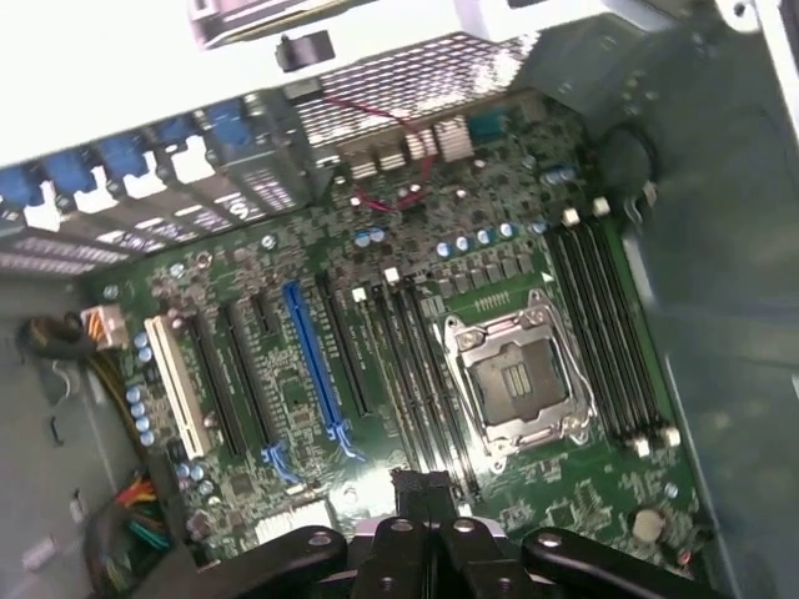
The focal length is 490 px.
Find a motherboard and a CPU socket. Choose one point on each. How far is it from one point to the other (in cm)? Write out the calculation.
Motherboard: at (326, 348), depth ≈ 30.8 cm
CPU socket: at (526, 392), depth ≈ 31.0 cm
Gap across the image ≈ 12.9 cm
Depth gap = 31.0 − 30.8 = 0.2 cm
Total distance = √(gap across the image² + depth gap²) = √(12.9² + 0.2²) = 12.9 cm
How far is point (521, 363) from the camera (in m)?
0.310
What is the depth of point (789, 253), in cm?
19.6
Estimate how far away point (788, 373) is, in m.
0.217
